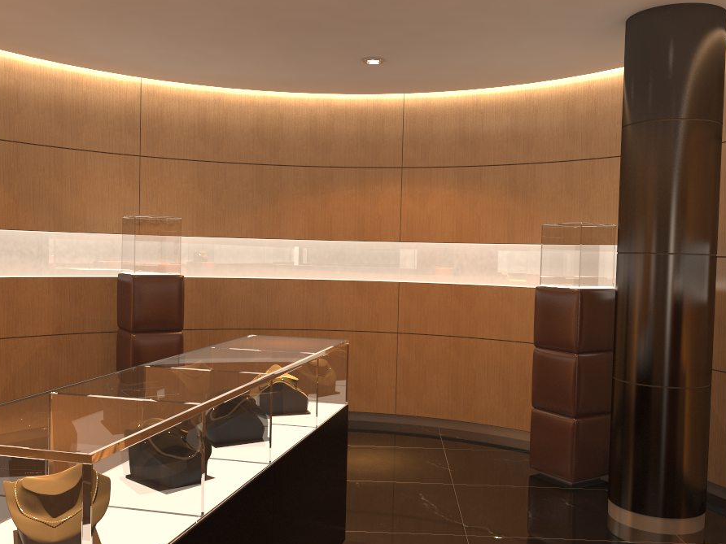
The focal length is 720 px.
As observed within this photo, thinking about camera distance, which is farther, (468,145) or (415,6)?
(468,145)

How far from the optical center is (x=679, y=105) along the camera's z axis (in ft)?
14.6

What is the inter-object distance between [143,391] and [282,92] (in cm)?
528

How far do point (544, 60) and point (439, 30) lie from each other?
1156 mm

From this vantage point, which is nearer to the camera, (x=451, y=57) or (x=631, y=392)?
(x=631, y=392)

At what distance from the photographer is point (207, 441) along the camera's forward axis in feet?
7.73

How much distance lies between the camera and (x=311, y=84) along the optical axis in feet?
22.4

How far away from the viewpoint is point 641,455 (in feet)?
15.0

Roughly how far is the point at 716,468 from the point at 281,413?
374 centimetres

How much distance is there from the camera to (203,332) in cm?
718

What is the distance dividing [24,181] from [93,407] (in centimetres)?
464

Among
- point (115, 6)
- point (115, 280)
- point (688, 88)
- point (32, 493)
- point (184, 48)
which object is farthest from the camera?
point (115, 280)

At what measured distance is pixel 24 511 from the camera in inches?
69.8

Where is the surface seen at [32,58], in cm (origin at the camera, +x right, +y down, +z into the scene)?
(-283, -183, 624)

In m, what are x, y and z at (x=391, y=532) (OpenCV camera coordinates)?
(0.18, 1.61, 4.45)

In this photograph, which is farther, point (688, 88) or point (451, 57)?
point (451, 57)

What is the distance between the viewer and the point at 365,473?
5637mm

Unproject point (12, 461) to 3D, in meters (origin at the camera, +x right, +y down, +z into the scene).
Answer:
(-0.86, 0.47, 1.78)

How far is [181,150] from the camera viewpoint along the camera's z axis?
23.1ft

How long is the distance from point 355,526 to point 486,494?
3.77ft

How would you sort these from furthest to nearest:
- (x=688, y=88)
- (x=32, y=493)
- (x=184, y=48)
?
1. (x=184, y=48)
2. (x=688, y=88)
3. (x=32, y=493)

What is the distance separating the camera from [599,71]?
6.08 metres

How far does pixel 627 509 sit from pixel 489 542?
101 centimetres
